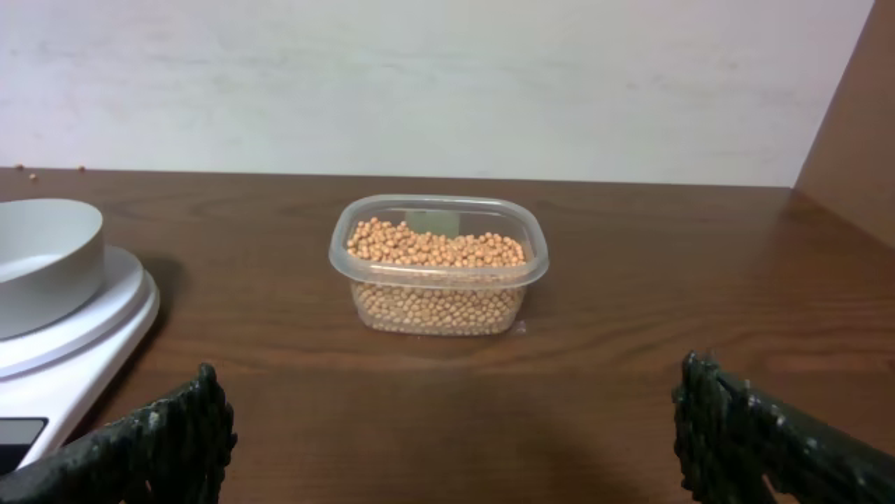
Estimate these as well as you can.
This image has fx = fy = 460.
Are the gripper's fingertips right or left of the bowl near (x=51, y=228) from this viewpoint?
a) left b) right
b
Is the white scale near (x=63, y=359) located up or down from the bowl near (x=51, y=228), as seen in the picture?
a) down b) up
a
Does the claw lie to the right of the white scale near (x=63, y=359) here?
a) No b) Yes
b
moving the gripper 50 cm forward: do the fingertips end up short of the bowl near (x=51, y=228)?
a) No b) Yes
a
